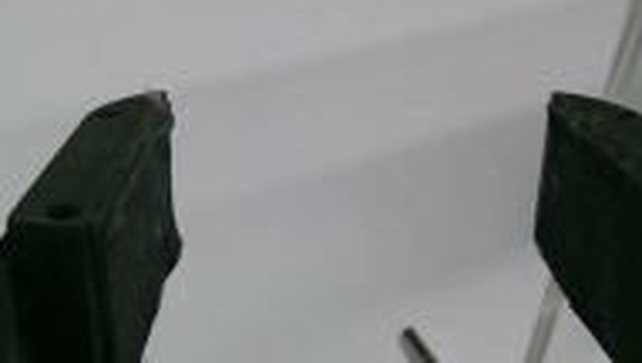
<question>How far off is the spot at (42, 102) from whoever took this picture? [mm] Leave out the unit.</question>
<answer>323</answer>
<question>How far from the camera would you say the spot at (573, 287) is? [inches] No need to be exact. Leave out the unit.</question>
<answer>4</answer>
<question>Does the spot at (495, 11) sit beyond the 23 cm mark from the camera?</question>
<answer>Yes</answer>
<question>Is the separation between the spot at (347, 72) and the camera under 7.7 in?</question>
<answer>No</answer>
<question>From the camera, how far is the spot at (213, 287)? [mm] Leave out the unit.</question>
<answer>275</answer>
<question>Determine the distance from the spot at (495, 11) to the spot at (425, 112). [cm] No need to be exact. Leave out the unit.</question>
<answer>11</answer>
